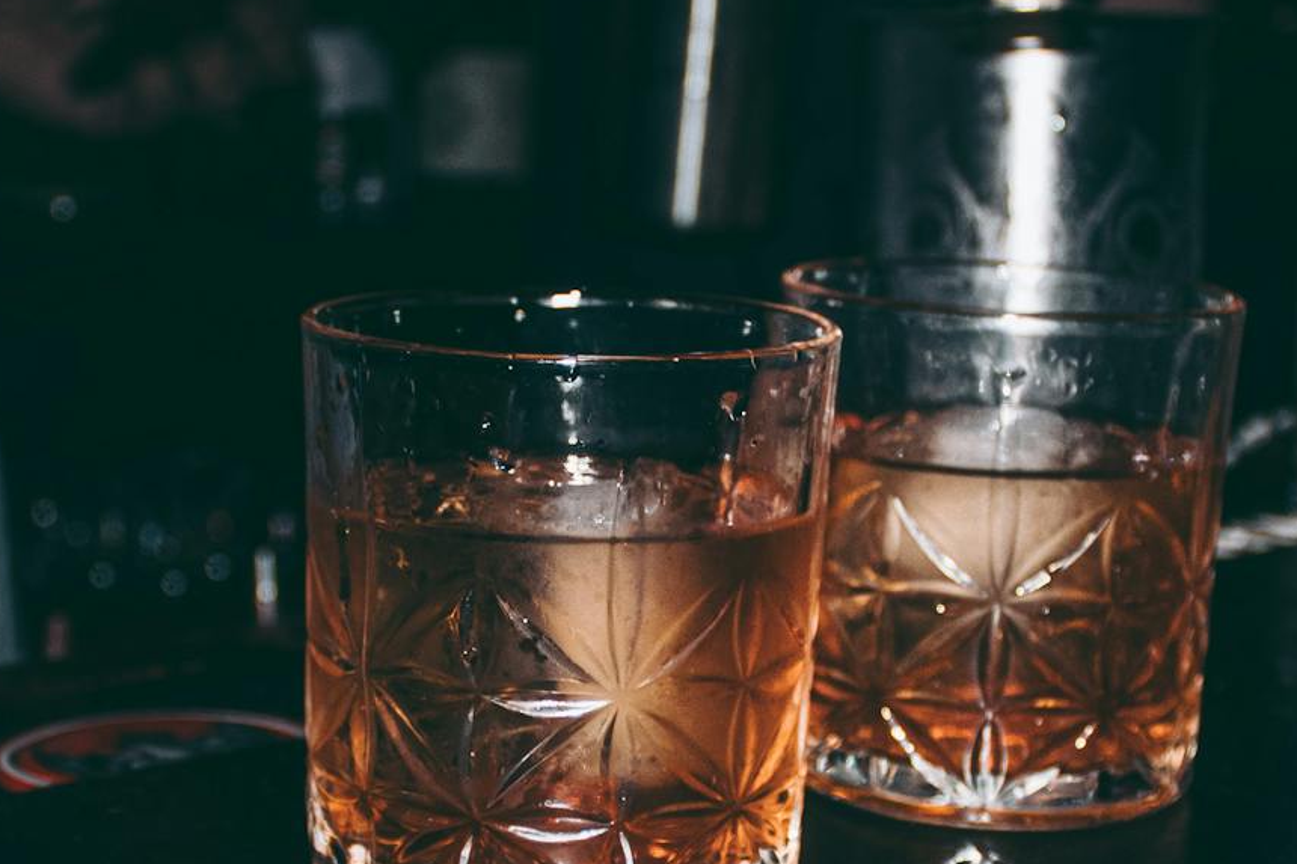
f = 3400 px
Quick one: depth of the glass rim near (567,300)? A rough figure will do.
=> 538 mm
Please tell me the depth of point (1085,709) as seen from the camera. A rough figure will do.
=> 568 mm
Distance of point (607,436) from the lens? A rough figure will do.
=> 503 mm
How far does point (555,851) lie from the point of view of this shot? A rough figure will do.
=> 505 mm
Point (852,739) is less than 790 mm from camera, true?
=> Yes
